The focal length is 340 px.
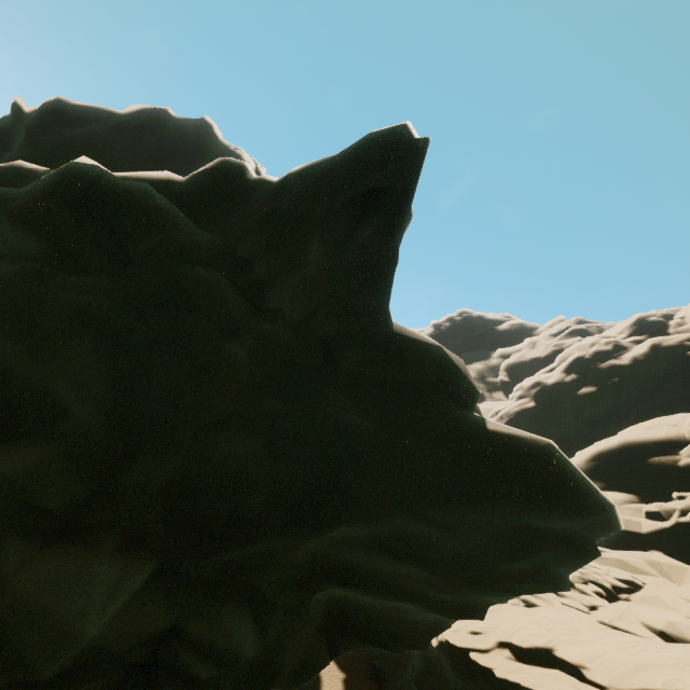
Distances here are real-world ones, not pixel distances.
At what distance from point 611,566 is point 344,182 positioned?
2414 cm

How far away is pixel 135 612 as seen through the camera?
2.87m

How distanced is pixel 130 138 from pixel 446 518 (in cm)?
4122

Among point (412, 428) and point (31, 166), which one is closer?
point (412, 428)

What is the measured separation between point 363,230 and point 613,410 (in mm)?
44950

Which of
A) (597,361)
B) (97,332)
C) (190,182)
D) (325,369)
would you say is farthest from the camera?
(597,361)

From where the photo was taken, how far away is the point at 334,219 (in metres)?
4.55

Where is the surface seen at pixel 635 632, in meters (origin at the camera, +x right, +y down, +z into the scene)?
(11.11, 10.98, 13.19)

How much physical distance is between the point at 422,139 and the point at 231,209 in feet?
10.6

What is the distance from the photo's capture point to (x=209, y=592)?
354 cm

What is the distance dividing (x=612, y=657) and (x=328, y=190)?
49.1ft

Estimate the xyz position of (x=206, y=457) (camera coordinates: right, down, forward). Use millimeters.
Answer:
(-1371, 1115, 3414)

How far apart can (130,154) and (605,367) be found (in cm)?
5507

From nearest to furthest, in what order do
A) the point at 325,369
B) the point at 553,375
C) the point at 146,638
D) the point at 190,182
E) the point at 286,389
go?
the point at 146,638
the point at 286,389
the point at 325,369
the point at 190,182
the point at 553,375

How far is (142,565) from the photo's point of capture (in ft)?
10.6

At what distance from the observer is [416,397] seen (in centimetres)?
434

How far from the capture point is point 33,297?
3.46m

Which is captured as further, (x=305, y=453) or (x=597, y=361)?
(x=597, y=361)

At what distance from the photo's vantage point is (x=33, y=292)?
3.46 m

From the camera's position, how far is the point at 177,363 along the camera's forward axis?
12.3 feet

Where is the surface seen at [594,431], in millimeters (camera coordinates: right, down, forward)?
(28033, 9748, 38750)

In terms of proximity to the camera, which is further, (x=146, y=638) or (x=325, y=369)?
(x=325, y=369)

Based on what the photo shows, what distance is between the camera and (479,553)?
3.77 metres
